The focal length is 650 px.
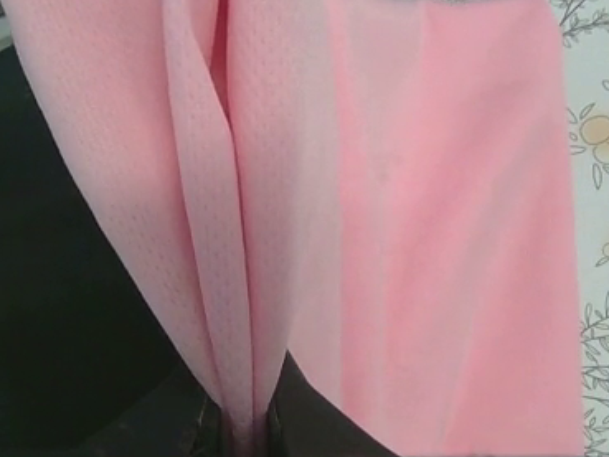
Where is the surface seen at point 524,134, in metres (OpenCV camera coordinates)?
(0.081, -0.035, 0.251)

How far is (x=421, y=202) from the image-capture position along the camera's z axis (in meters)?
0.23

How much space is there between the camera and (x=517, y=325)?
24.3 cm

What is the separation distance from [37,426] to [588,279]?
0.23 meters

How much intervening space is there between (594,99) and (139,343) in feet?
0.67

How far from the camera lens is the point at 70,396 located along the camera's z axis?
0.25 meters

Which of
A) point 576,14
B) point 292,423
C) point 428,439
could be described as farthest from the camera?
point 576,14

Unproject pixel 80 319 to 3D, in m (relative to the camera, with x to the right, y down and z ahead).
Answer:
(-0.090, 0.036, 0.250)

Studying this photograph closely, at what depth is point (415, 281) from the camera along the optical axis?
0.749 ft

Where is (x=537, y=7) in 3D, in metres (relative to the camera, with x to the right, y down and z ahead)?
(0.090, -0.085, 0.263)

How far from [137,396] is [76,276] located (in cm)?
5.4

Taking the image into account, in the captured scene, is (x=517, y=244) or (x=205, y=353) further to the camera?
(x=517, y=244)

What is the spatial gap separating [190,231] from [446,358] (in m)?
0.15

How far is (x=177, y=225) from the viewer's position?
99mm

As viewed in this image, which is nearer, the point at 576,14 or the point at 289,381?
the point at 289,381

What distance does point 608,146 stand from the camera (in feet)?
0.87

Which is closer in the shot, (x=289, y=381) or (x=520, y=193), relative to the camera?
(x=289, y=381)

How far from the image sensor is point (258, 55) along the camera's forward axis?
9.5 cm

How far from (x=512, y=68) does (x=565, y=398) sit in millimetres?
125

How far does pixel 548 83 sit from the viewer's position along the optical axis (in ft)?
0.84

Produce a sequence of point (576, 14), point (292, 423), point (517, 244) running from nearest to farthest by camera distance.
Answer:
point (292, 423), point (517, 244), point (576, 14)

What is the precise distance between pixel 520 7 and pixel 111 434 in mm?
237

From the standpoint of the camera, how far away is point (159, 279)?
0.328 feet
